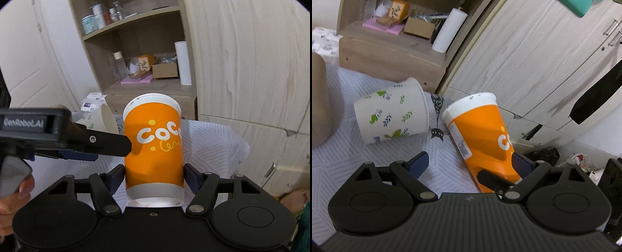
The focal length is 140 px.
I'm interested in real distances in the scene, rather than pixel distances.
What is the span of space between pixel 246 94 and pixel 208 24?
8.68 inches

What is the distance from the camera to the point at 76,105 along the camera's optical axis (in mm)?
1433

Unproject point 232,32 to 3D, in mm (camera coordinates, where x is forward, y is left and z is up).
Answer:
(245, -195, 248)

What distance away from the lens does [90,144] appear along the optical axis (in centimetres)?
9.8

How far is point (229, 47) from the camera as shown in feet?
0.910

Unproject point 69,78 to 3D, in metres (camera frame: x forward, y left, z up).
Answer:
(1.252, 0.876, 0.581)

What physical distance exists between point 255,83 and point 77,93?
61.50 inches

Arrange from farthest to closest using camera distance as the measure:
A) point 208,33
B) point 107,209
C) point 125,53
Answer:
point 125,53 → point 208,33 → point 107,209

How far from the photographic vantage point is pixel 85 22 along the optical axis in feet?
1.441

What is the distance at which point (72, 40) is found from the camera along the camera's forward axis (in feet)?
2.985

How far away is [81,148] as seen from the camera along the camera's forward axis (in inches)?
3.52

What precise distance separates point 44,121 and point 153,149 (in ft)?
0.303

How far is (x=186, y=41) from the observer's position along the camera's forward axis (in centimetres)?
37.7

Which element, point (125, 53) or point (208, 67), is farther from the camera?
point (125, 53)

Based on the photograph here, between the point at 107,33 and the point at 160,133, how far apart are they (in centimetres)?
75.3

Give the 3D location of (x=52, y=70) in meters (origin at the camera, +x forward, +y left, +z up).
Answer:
(1.065, 1.001, 0.637)

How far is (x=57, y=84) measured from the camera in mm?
1167

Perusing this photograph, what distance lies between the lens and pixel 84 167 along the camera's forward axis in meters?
0.223

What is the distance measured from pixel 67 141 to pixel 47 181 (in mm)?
222

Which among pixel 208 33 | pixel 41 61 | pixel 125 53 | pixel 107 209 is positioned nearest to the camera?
pixel 107 209

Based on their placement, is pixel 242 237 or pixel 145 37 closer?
pixel 242 237

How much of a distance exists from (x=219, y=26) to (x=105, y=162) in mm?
392

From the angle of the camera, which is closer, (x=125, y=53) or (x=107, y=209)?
(x=107, y=209)
